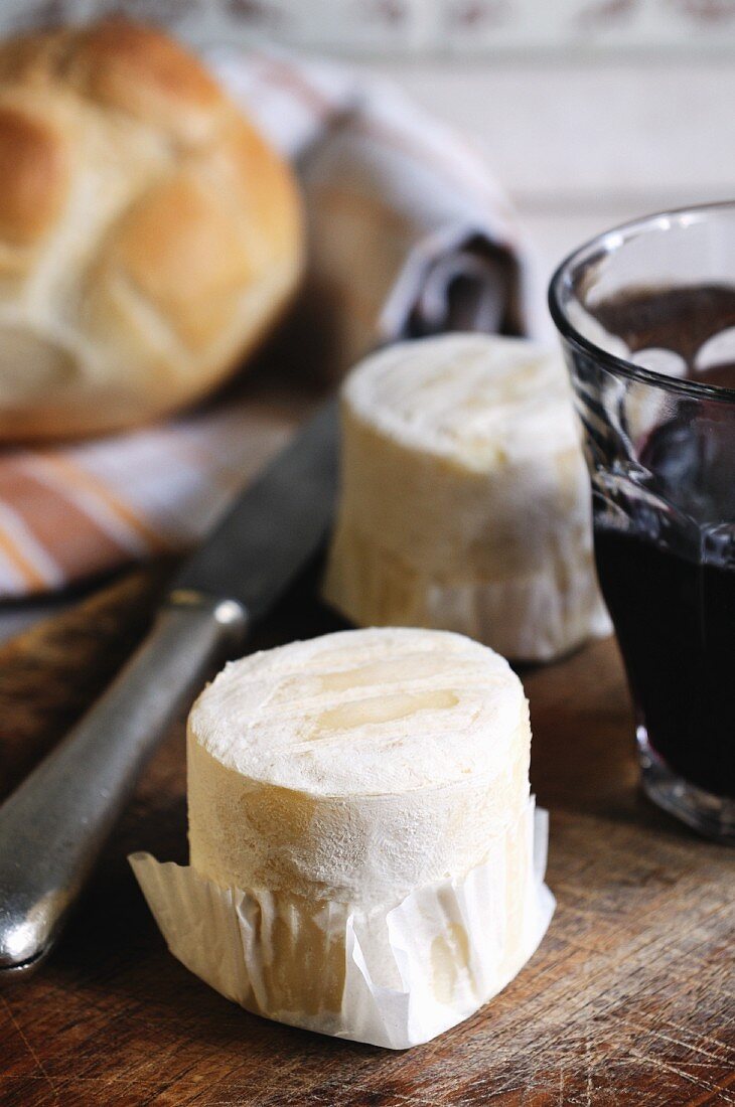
Would you mind estimating how wide the metal knife blade seen at (273, 522) is? Give it in millimeters. Leave out the unit.
=> 17
